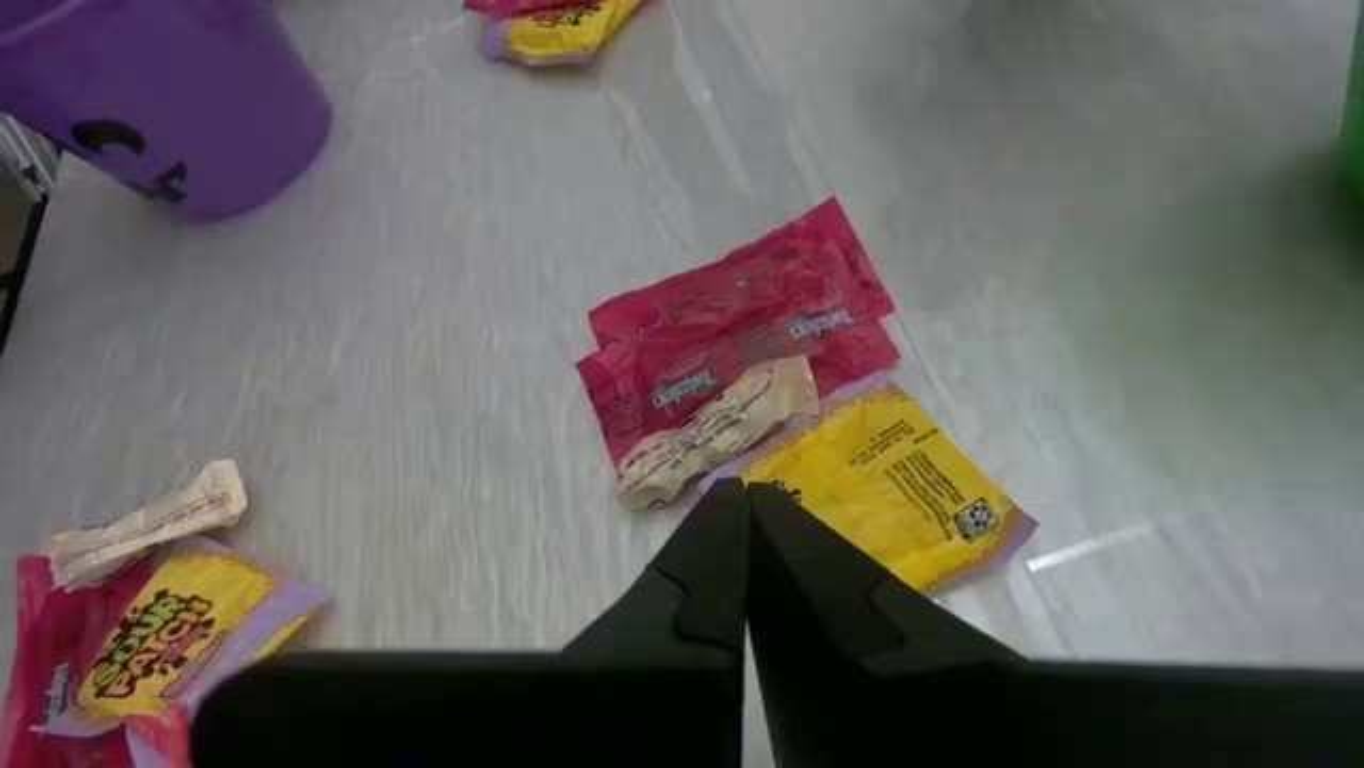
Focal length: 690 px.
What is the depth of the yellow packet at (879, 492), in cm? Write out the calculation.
True span ~ 6.8 cm
Edges: (810, 421), (961, 575)
Span in the image = sqrt((961 - 810)**2 + (575 - 421)**2) = 216 px
Depth = focal length * true span / span in the image = 690 * 6.8 / 216 = 21.7 cm
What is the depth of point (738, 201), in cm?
30.0
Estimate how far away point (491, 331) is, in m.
0.30
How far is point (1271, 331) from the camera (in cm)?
22.4
